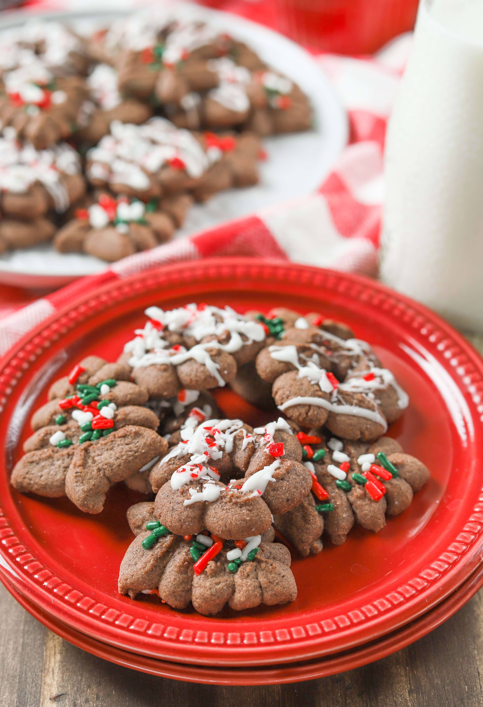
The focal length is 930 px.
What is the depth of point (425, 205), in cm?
32.9
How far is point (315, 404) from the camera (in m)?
0.281
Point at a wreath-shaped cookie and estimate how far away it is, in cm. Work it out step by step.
Position in the image: (203, 568)
Edges: (125, 553), (295, 585)
Size in the image = √((295 - 125)² + (585 - 553)²) = 173 px
Physical size ≈ 4.8 cm
Distance from the camera = focal length × physical size / size in the image = 930 × 4.8 / 173 = 25.8 cm
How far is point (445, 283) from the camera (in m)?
0.344
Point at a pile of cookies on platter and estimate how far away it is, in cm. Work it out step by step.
Position in the image: (223, 456)
Edges: (16, 464), (416, 459)
Size in the image = √((416 - 16)² + (464 - 459)²) = 400 px
Physical size ≈ 12.0 cm
Distance from the camera = focal length × physical size / size in the image = 930 × 12.0 / 400 = 27.9 cm
